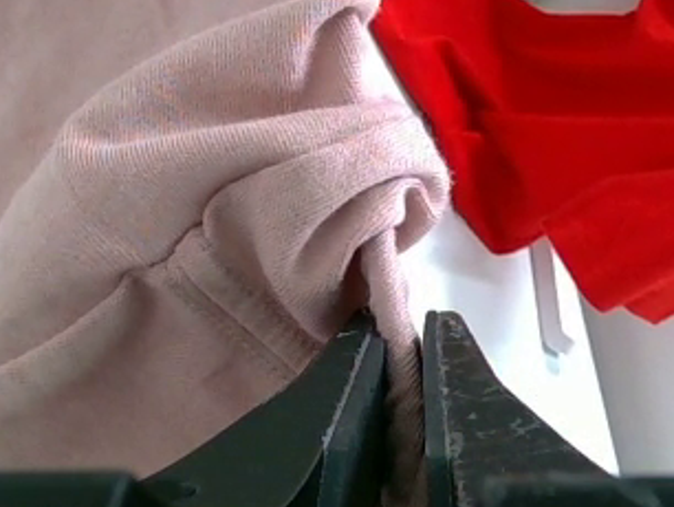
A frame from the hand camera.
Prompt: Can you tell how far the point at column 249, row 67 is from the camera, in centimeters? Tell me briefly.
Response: Along the camera's viewing axis, the point at column 249, row 67 is 14.1 cm out.

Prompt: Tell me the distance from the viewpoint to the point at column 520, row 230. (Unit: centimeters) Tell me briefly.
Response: The camera is separated from the point at column 520, row 230 by 63.7 cm.

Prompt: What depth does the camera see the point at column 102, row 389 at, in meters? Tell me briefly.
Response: The point at column 102, row 389 has a depth from the camera of 0.159 m.

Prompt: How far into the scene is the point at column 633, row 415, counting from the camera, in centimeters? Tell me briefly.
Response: The camera sees the point at column 633, row 415 at a depth of 79.0 cm.

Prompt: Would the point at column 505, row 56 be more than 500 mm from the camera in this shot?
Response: yes

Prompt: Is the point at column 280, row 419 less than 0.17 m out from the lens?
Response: yes

